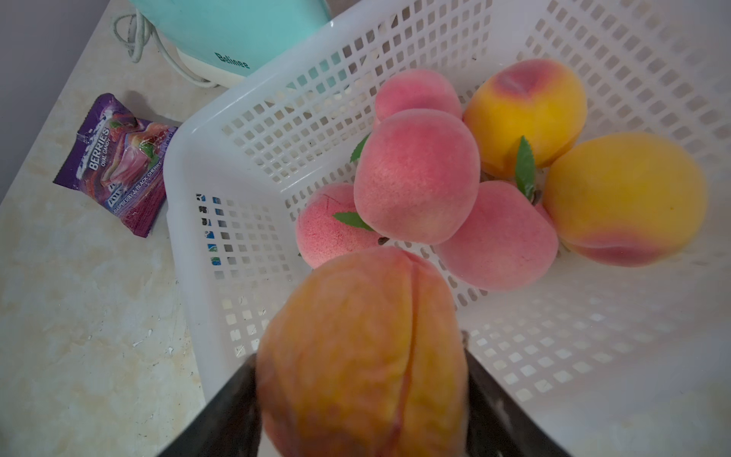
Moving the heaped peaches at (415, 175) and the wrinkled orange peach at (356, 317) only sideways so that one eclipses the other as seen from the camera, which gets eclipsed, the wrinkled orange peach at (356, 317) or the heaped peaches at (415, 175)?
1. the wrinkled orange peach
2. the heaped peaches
2. the heaped peaches
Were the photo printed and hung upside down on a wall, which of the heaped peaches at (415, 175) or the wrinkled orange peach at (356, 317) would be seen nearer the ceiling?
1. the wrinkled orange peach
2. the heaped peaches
1. the wrinkled orange peach
